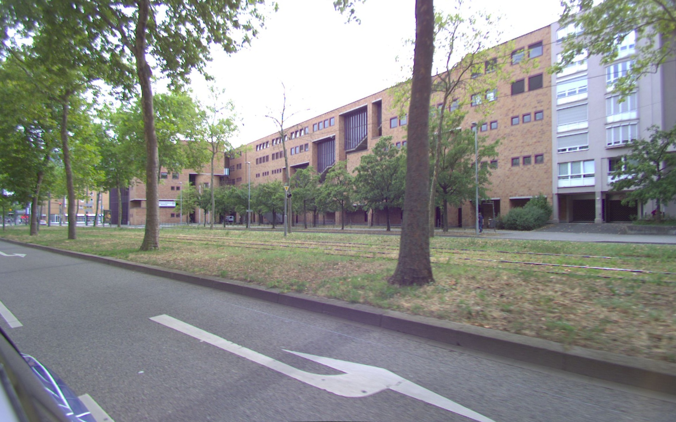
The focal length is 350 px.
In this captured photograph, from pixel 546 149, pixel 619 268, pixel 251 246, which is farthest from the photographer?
pixel 546 149

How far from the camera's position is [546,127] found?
118 feet

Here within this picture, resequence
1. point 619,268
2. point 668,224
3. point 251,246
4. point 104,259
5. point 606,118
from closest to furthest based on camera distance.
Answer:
point 619,268
point 104,259
point 251,246
point 668,224
point 606,118

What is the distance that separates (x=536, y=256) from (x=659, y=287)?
21.1 feet

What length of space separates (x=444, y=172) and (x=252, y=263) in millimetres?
24454

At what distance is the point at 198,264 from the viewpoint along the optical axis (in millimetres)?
9551

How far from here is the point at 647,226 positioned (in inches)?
993

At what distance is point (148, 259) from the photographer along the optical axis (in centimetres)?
1079

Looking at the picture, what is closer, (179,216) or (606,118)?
(606,118)

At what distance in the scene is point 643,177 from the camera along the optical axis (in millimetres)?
26597

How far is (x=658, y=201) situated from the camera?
95.8ft

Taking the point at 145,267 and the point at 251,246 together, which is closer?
the point at 145,267

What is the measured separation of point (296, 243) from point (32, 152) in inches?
979

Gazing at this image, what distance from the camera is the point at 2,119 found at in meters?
21.7

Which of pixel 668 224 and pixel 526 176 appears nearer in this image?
pixel 668 224

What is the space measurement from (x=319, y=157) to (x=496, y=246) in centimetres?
5668

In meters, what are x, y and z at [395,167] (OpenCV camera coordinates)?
(5.98, -3.87, 33.29)

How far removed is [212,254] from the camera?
1234 cm

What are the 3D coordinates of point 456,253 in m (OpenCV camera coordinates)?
(4.69, 1.60, 13.30)

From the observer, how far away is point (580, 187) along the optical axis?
33.6 meters

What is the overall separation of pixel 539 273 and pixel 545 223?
3008cm

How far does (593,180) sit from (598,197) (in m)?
4.58

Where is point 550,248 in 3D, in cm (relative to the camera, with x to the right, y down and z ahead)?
(832, 142, 1344)
